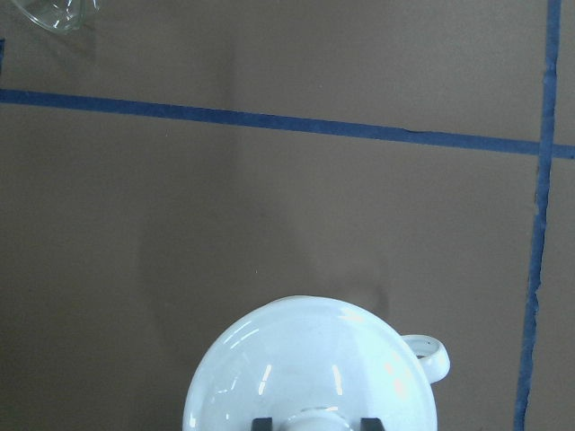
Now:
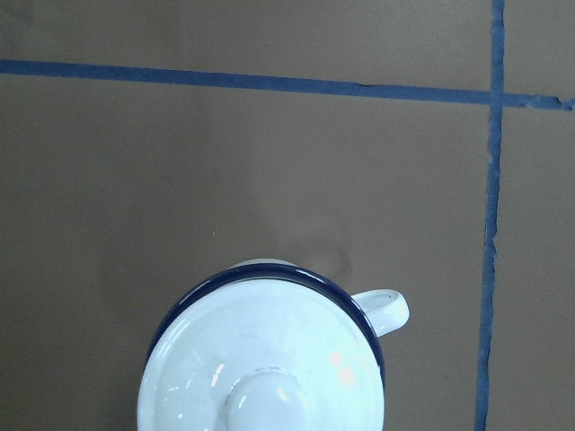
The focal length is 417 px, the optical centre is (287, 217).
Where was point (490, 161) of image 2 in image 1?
[537, 212]
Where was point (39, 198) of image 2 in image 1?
[91, 229]
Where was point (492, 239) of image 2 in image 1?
[535, 292]
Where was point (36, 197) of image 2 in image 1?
[89, 228]
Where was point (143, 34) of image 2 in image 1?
[198, 75]
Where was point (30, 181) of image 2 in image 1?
[84, 212]
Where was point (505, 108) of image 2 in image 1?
[554, 159]
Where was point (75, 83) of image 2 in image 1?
[132, 120]
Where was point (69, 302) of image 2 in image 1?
[114, 330]
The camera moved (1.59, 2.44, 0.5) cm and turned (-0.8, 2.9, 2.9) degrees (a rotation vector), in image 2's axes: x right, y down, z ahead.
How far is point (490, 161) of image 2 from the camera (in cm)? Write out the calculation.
Same point in image 1: (537, 212)
Lens distortion: small
Without the rotation = (537, 212) rotated by (0.8, -2.9, -2.9) degrees = (509, 195)
Disparity in y = 195 - 161 = 34 px
Pixels from centre = 195 - 217 = -22 px
Depth = (focal length * move down - pixels from centre * move ahead) / disparity = (417 * 2.44 - (-22) * 0.5) / 34 = (1017.48 - (-11)) / 34 = 1028.48 / 34 = 30.2 cm
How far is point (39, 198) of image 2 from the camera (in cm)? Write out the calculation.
Same point in image 1: (91, 229)
Lens distortion: small
Without the rotation = (91, 229) rotated by (0.8, -2.9, -2.9) degrees = (65, 234)
Disparity in y = 234 - 198 = 36 px
Pixels from centre = 234 - 217 = 17 px
Depth = (focal length * move down - pixels from centre * move ahead) / disparity = (417 * 2.44 - 17 * 0.5) / 36 = (1017.48 - 8.5) / 36 = 1008.98 / 36 = 28.0 cm
